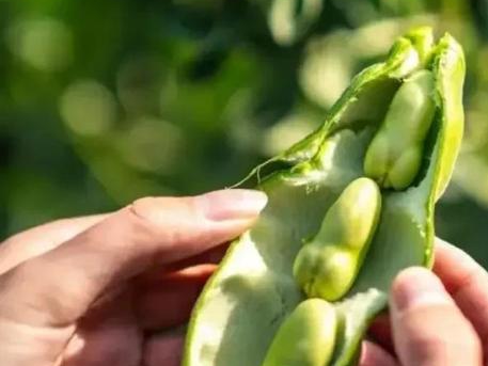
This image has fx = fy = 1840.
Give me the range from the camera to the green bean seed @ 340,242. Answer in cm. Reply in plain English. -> Looks like 40.8 cm.
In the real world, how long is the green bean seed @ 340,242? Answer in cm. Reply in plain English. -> Around 2.9 cm, longest side.
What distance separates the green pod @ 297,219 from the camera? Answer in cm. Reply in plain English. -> I'd estimate 42.8 cm.
